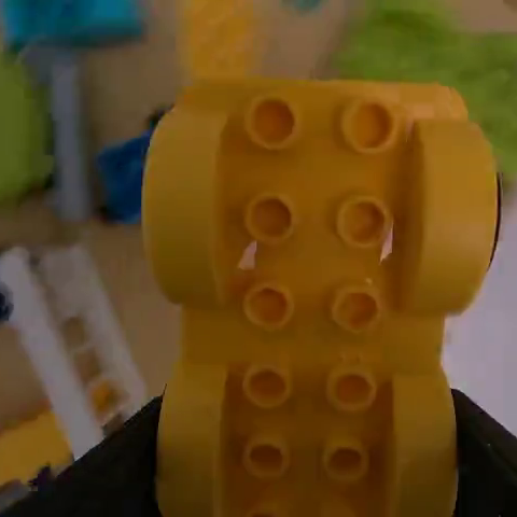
remaining gripper advance to the blue block at (x=57, y=22) - 0.137 m.
wrist image vertical delta from the gripper's centerline to the blue block at (x=57, y=22) - Up: 0.087 m.
the blue block at (x=57, y=22) lateral position vs fingertips - Left: 0.107 m.
